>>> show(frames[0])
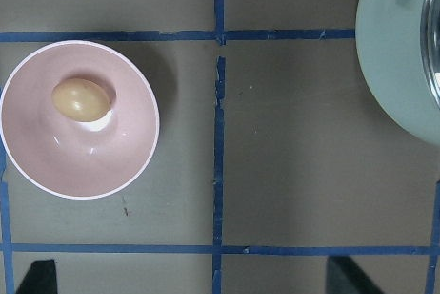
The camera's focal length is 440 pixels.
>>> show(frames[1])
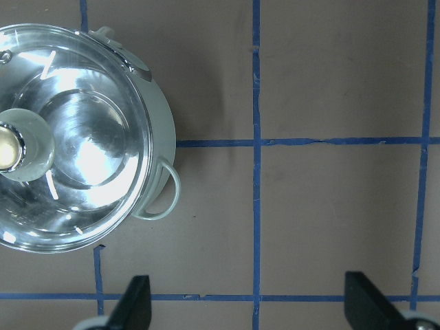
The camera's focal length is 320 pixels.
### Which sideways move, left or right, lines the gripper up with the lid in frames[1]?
left

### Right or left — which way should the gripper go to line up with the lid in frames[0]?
right

